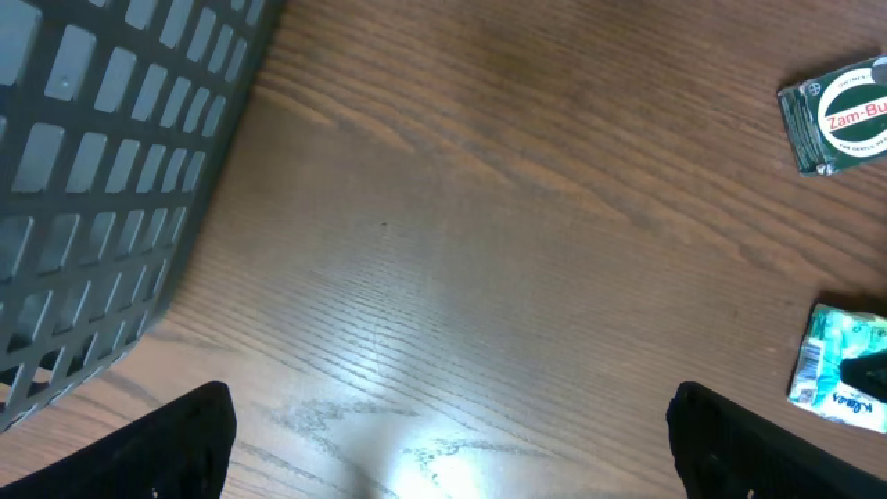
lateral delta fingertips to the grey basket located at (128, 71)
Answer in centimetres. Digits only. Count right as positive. -13.0
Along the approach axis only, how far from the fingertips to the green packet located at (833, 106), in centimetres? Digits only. 22.7
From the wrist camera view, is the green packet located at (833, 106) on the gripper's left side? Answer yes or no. no
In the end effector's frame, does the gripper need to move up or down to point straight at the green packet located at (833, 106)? up
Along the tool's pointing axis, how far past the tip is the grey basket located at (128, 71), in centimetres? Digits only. 12.4
